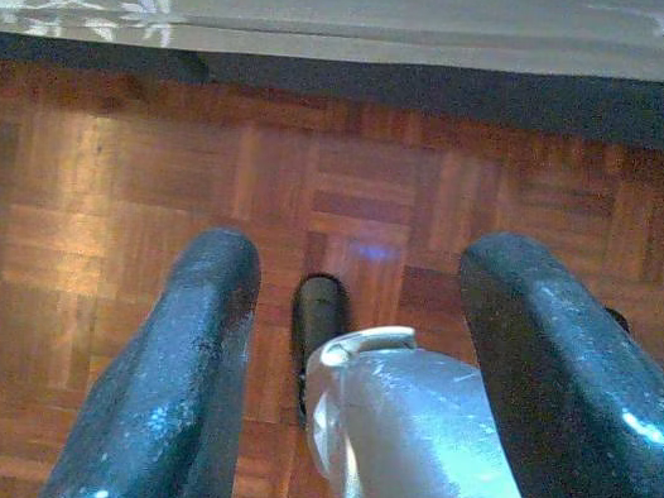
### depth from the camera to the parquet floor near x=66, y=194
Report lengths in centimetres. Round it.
65 centimetres

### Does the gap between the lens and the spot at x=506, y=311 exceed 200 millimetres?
No

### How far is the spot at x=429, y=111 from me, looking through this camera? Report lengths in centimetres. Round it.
63 centimetres

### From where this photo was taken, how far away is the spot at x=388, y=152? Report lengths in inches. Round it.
26 inches

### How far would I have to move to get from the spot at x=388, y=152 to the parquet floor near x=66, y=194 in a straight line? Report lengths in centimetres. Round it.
42 centimetres

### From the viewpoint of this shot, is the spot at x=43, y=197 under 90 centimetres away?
Yes

